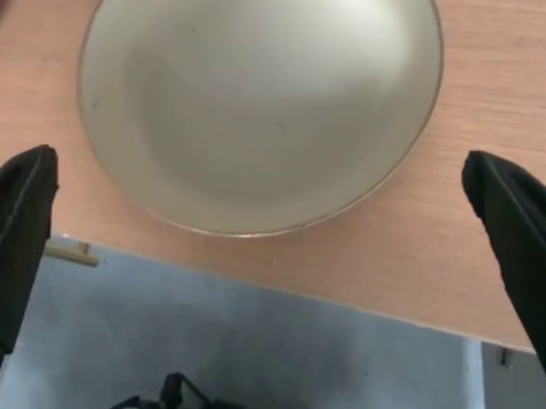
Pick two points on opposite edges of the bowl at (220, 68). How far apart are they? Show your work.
Real size ≈ 13.8 cm
Edge pixels: (80, 68), (441, 68)
Size in pixels = 441 − 80 = 361 px
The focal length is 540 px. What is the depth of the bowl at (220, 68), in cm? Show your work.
Depth = focal length × real size / size in pixels = 540 × 13.8 / 361 = 20.6 cm
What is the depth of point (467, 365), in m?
0.858
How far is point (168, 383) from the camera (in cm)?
83.1
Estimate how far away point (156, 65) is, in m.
0.223
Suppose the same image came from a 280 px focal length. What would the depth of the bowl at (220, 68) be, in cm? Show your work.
Depth = focal length × real size / size in pixels = 280 × 13.8 / 361 = 10.7 cm
